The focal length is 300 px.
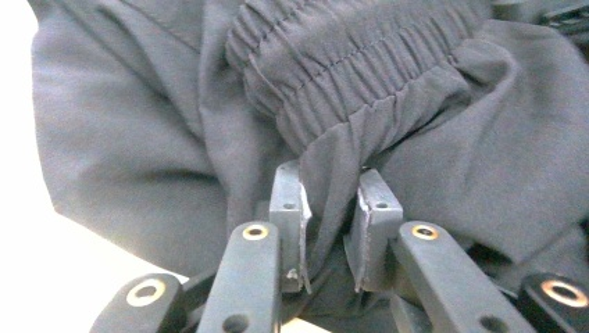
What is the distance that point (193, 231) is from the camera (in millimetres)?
114

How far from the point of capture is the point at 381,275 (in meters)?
0.080

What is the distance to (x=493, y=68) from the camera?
97 mm

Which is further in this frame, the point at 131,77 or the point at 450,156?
the point at 131,77

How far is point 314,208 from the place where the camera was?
0.294ft

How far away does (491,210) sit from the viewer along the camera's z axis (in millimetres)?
87

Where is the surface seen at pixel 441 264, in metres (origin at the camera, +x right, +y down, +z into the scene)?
(0.029, 0.020, 0.060)

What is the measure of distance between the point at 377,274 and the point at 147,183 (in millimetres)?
90

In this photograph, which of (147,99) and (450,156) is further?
(147,99)

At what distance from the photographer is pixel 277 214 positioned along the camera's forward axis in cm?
7.7

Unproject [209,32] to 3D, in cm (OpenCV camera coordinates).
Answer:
(-3.3, -5.2, 11.6)

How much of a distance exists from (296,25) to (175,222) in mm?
82

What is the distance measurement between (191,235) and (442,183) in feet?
0.290

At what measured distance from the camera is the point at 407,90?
0.090m

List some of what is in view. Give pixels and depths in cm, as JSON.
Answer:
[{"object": "gathered elastic waistband", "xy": [347, 63], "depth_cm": 9.0}]

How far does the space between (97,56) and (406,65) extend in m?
0.136

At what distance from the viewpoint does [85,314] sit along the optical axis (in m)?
0.102
